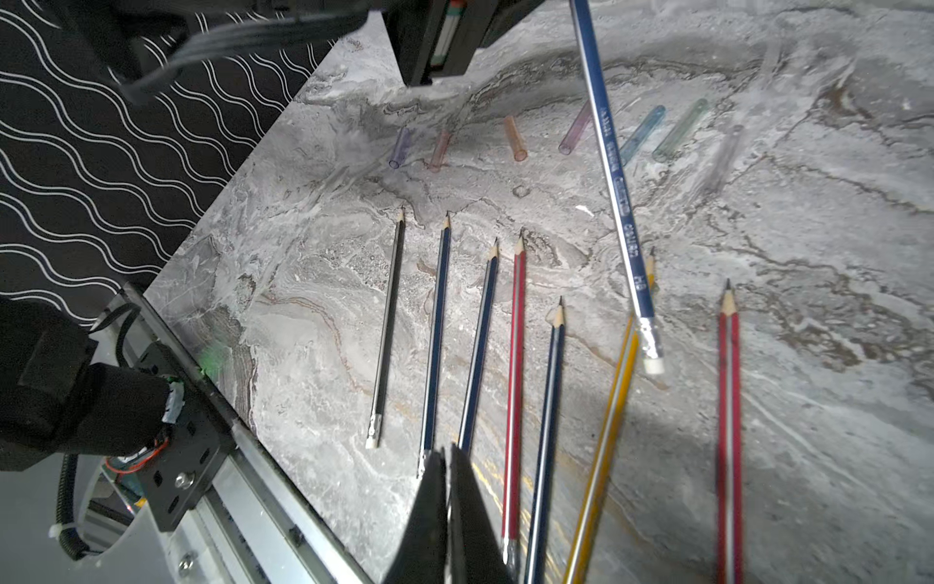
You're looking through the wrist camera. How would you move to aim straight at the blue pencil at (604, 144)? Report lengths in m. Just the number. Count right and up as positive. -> [0.056, 0.077]
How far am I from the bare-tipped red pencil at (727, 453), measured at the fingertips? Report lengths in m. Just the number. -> 0.129
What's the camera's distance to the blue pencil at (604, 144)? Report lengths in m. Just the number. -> 0.123
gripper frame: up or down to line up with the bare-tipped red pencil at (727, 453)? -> down
